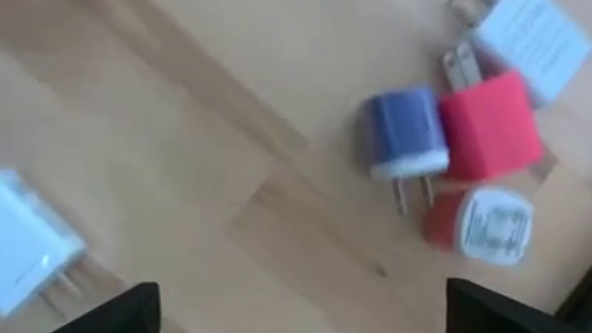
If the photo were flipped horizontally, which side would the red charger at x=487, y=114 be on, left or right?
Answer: left
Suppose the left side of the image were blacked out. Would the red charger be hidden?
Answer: no
